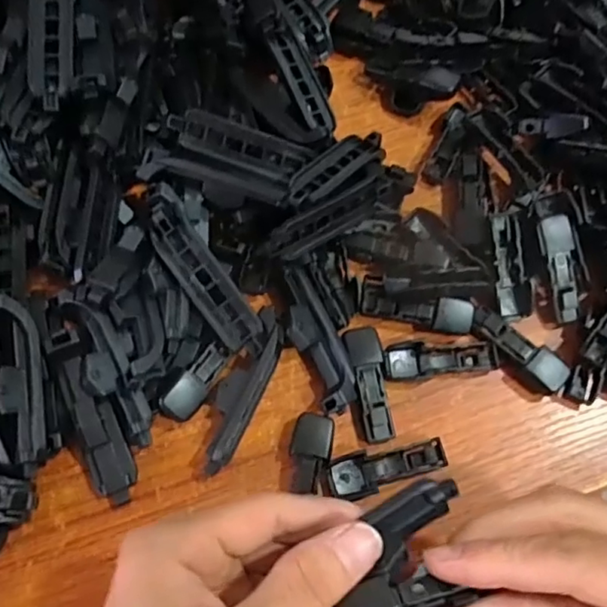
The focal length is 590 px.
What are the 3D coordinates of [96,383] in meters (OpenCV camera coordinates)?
(-0.087, 0.034, 0.247)

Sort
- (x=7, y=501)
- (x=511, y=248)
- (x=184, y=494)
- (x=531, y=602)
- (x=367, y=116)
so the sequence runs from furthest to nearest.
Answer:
(x=367, y=116) > (x=511, y=248) > (x=184, y=494) > (x=7, y=501) > (x=531, y=602)

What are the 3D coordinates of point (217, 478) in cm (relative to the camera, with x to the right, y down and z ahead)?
(-3.7, 7.6, 25.6)

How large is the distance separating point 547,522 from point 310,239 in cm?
14.6

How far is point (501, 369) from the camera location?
27.7 cm

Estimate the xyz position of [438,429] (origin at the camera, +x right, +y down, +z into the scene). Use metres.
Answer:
(0.061, 0.057, 0.266)

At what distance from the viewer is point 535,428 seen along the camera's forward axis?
0.883 feet

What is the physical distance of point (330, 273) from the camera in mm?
291

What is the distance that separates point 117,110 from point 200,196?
55 mm

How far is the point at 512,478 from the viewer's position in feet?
0.859

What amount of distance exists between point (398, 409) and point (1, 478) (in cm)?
17.0

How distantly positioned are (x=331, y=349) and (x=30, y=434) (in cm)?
13.0

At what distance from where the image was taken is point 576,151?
0.962 ft

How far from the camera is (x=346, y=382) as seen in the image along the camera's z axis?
256 millimetres

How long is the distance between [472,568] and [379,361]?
0.352 ft

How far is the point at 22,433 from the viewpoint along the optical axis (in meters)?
0.240

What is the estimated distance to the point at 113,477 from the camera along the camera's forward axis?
24.6cm

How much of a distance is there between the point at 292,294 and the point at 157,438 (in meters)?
0.088

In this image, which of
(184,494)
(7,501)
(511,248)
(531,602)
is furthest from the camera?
(511,248)

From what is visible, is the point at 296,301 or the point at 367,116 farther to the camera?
the point at 367,116

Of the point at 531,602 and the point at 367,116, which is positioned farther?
the point at 367,116

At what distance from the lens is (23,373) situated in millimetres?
247

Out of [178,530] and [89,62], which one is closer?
[178,530]
